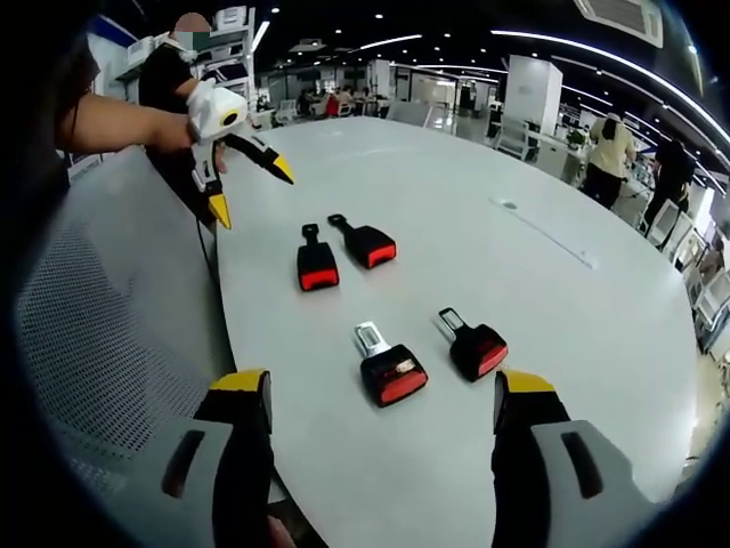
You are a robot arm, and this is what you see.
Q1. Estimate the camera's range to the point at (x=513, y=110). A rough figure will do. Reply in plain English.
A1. About 347 centimeters from the camera.

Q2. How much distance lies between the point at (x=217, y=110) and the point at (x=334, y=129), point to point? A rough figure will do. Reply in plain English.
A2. It comes to 103 centimeters.

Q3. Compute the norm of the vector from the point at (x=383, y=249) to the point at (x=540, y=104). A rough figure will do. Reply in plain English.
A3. I'd say 522 centimeters.

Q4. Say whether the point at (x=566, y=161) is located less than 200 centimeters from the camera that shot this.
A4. nope

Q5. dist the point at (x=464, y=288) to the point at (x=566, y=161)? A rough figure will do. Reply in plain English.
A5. Roughly 413 centimeters in a straight line.

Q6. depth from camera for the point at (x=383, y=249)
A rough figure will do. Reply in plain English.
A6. 33 centimeters.

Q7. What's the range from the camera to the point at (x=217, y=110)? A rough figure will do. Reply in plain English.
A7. It's 19 centimeters away.

